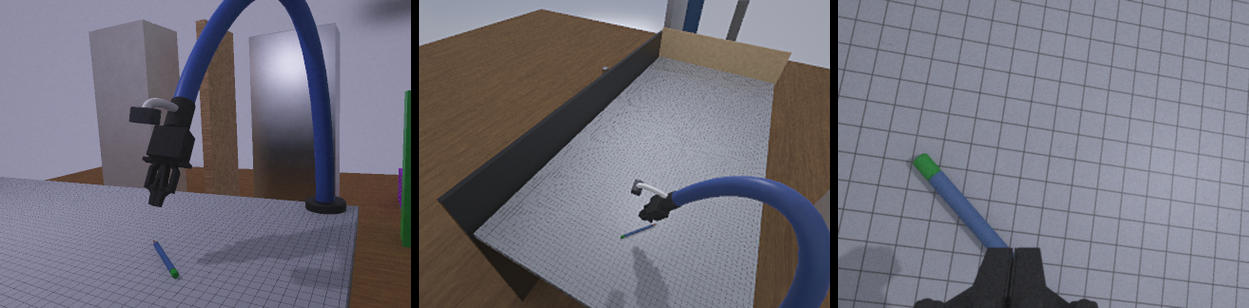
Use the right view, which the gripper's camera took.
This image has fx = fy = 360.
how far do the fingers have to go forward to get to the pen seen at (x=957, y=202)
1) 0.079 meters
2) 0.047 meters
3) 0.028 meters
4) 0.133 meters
1
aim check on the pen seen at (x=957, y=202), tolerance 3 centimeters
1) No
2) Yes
1
